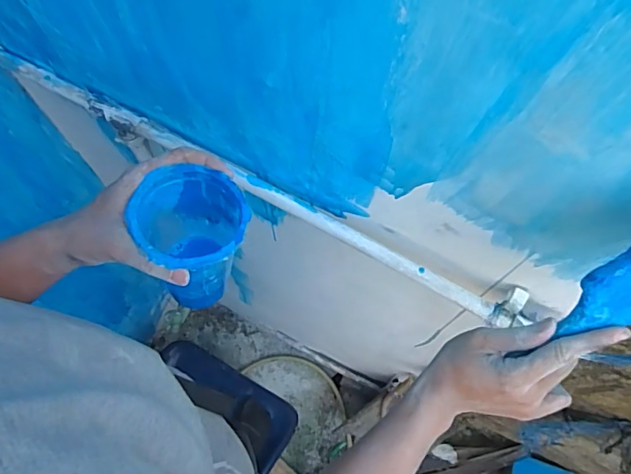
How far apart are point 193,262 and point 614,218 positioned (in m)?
0.34

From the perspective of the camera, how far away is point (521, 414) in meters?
0.41

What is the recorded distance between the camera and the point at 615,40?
26.9 cm

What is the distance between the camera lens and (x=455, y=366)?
0.42 metres

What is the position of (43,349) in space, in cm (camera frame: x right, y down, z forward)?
(-18.1, 7.4, 31.9)

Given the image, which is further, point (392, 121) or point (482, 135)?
point (392, 121)

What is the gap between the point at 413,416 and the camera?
42.4 centimetres

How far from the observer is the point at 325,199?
0.62 metres

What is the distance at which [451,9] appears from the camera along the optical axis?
0.30 metres

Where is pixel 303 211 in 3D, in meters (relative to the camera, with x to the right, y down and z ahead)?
(-0.016, -0.033, 0.626)

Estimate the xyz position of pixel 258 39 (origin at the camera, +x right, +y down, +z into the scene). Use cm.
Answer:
(-4.9, -17.1, 41.6)

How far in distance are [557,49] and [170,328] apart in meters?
1.12

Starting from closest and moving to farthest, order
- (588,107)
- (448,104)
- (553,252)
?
1. (588,107)
2. (448,104)
3. (553,252)

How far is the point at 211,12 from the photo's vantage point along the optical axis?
0.42 meters

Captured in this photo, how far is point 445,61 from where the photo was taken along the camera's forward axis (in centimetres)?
34.0

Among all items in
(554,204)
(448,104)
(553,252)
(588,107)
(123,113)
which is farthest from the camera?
(123,113)

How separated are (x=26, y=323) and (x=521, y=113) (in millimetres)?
374

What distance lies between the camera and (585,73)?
0.30m

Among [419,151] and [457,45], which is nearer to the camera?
[457,45]

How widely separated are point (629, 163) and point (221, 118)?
0.43 metres

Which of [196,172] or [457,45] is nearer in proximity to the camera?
[457,45]

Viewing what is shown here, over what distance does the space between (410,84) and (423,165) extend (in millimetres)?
104

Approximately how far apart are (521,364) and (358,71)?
0.27 m
